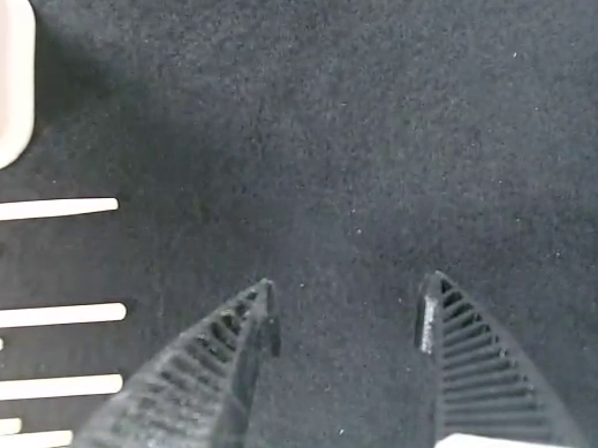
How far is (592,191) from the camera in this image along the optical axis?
176 mm

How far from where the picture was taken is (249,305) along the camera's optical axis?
121 mm

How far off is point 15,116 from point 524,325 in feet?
0.614

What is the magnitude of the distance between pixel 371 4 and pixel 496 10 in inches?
1.75

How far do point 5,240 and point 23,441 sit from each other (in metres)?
0.068

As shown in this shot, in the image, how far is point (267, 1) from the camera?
0.192 meters

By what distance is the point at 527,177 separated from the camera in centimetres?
17.8

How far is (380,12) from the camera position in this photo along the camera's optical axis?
0.189 meters

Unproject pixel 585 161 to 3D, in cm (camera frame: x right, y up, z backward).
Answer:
(9.8, 2.1, -17.8)

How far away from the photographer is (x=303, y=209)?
0.594 ft

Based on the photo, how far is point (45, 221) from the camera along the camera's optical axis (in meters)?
0.185

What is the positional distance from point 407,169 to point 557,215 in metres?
0.053

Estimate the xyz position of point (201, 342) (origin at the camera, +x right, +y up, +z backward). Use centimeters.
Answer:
(-2.0, -2.4, -10.8)

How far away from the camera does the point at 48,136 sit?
190 mm

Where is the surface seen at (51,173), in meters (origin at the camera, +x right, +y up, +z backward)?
(-0.087, 0.018, -0.188)

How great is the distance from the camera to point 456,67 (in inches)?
7.27

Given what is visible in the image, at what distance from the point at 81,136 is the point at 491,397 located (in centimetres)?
15.9

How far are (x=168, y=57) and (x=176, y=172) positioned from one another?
4.3cm
